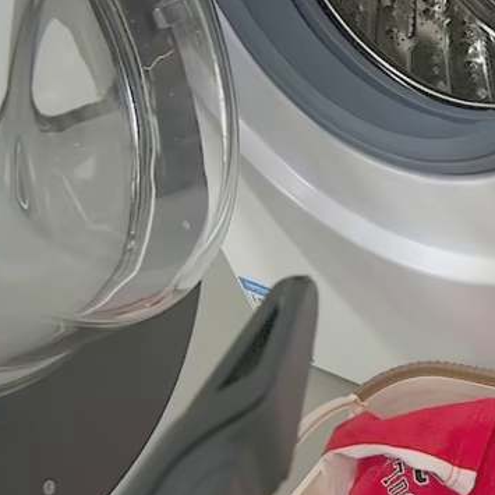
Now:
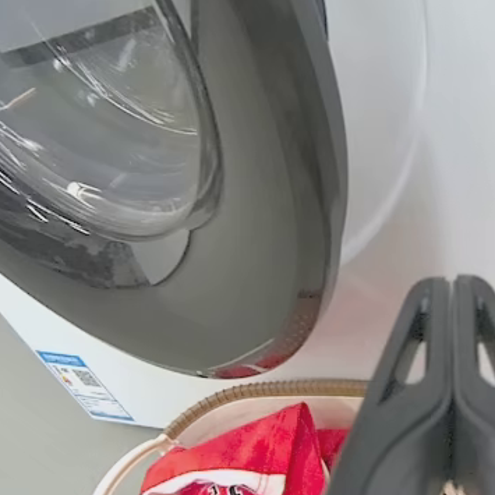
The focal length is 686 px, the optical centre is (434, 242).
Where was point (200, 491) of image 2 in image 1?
[384, 464]
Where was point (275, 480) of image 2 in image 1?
[465, 475]
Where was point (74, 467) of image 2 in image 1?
hidden
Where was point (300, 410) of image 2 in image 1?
out of view
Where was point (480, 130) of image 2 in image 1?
out of view
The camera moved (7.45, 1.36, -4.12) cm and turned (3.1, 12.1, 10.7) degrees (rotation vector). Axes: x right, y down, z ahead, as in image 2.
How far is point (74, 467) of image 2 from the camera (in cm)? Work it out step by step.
Same point in image 1: hidden, so can't triangulate
Depth ≈ 82.0 cm
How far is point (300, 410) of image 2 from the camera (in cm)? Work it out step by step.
Same point in image 1: out of view, so can't triangulate
Depth ≈ 55.6 cm
